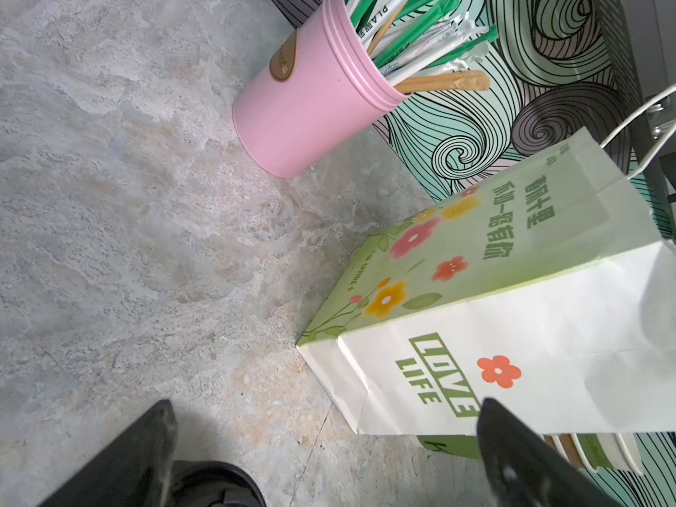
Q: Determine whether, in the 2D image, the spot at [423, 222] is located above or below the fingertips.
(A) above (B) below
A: A
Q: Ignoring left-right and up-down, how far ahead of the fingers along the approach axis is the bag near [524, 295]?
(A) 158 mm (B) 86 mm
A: B
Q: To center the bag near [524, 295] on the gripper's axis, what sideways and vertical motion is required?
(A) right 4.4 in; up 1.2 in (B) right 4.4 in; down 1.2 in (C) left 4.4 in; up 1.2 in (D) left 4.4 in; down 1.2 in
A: B
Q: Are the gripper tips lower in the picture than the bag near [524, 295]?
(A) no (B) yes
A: B
